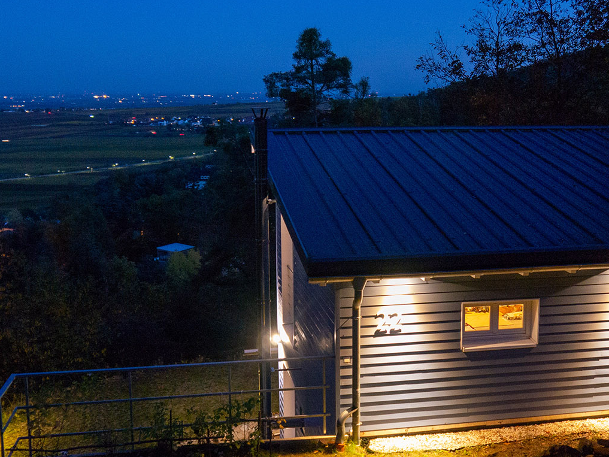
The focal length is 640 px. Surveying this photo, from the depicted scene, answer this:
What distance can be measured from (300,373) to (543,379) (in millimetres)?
3596

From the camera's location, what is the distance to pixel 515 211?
761cm

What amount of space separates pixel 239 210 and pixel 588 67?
522 inches

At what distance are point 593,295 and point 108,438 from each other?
5849 millimetres

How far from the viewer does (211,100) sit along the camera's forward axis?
120ft

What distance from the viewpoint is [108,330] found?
16.1m

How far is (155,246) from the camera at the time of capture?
40.1m

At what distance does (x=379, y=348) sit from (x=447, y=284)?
1.01 m

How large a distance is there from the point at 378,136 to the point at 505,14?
41.8 ft

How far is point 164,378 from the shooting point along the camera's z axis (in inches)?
589

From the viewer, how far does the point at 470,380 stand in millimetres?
7114

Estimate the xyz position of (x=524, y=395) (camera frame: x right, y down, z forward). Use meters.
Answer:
(2.56, 1.94, 7.25)

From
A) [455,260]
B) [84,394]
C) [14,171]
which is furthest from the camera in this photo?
[14,171]

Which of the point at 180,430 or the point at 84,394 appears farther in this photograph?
the point at 84,394

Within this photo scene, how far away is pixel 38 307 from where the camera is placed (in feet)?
51.2

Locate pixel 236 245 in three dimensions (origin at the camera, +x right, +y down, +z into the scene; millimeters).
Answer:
(-2639, 693, 25698)

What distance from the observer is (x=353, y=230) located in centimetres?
696

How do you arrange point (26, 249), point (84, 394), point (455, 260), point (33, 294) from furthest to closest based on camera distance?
1. point (26, 249)
2. point (33, 294)
3. point (84, 394)
4. point (455, 260)

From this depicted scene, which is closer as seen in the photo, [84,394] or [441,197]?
[441,197]

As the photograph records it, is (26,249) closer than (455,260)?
No

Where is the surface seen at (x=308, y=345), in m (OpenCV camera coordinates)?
(0.07, 1.69, 9.23)

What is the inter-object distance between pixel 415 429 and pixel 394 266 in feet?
6.88

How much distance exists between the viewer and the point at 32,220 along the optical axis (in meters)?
37.3
